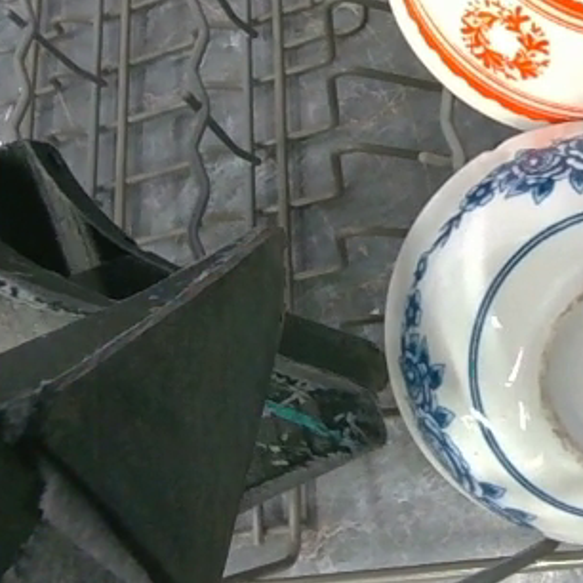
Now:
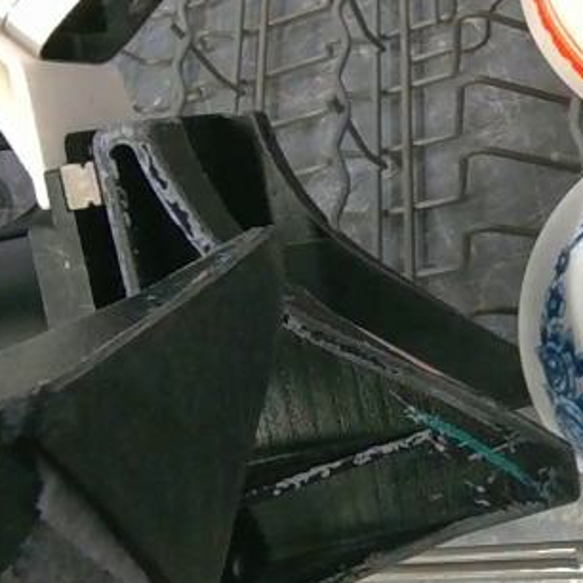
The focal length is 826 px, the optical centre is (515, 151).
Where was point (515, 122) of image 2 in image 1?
[401, 112]
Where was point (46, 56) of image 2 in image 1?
moved
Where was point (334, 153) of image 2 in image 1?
[193, 152]
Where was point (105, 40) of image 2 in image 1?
moved
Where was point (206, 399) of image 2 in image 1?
on the gripper
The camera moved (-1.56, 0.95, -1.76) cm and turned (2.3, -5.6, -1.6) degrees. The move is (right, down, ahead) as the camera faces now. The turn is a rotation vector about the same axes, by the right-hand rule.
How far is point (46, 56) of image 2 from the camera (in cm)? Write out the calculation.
In image 1: it moved, so can't triangulate
Estimated depth ≈ 17.3 cm
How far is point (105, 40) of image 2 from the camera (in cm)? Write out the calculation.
In image 1: it moved, so can't triangulate
Estimated depth ≈ 18.9 cm
